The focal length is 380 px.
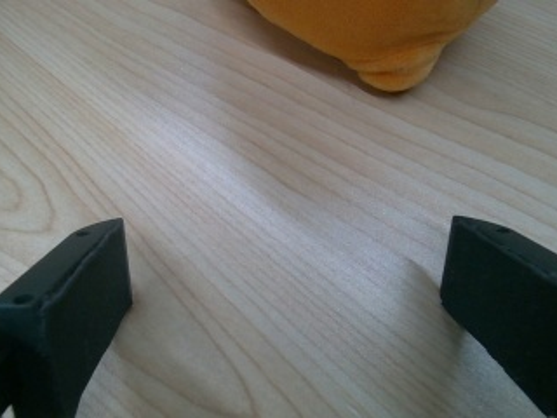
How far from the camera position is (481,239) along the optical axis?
0.077 metres

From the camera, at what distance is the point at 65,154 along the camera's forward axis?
11.9cm

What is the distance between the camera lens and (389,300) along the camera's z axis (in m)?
0.102

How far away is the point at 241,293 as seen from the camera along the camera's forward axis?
101mm

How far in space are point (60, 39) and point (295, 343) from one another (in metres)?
0.146

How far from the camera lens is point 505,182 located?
0.123m

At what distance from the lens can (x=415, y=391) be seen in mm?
92

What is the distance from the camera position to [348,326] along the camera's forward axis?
0.098 metres

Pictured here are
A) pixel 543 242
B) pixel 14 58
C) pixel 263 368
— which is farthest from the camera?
pixel 14 58

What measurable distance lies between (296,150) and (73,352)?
87 millimetres

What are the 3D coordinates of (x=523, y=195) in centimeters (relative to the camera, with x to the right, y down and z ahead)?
(7.4, -0.4, 12.1)

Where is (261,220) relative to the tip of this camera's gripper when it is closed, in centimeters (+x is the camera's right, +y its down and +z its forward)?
(-0.6, -0.3, -0.1)

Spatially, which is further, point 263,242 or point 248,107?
point 248,107

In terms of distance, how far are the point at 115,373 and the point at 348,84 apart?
11.9 cm

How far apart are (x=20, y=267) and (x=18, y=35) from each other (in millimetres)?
103

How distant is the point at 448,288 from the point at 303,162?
0.055 m

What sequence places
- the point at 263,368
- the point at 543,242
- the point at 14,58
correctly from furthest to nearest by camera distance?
the point at 14,58 > the point at 543,242 > the point at 263,368

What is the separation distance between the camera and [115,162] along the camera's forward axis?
0.388 ft

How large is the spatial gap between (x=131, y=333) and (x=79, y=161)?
5.9 centimetres

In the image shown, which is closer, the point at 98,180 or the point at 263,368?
the point at 263,368

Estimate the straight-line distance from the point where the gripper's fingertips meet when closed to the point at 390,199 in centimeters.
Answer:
3.5

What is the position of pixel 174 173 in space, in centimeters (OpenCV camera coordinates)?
(-3.3, -1.1, 11.8)

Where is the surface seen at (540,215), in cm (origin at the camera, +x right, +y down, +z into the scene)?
(7.8, 0.2, 11.8)

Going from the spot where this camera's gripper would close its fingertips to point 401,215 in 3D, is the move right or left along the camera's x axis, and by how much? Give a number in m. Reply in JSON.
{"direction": "right", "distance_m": 0.035}

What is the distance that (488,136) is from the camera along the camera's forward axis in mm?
131

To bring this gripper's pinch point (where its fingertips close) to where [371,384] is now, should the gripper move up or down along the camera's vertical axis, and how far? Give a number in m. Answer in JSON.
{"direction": "down", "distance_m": 0.036}

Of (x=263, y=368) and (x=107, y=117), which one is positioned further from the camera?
(x=107, y=117)
